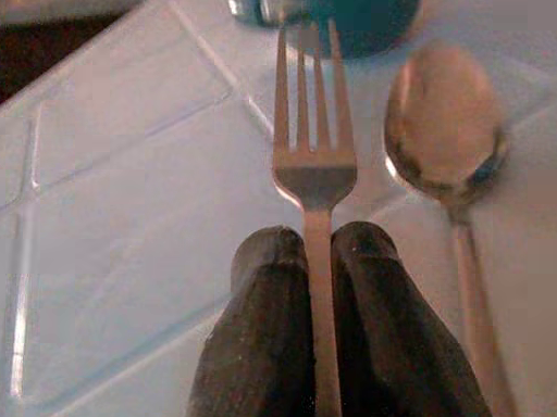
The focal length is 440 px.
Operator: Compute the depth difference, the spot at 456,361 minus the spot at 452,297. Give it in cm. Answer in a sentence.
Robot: Depth difference is -4.9 centimetres.
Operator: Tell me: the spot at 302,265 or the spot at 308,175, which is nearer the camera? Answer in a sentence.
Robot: The spot at 302,265 is closest.
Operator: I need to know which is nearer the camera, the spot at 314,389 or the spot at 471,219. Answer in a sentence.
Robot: The spot at 314,389 is in front.
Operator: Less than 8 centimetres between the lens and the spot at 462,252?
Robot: no
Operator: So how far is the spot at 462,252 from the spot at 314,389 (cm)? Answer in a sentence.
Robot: I'd say 6.6 centimetres.
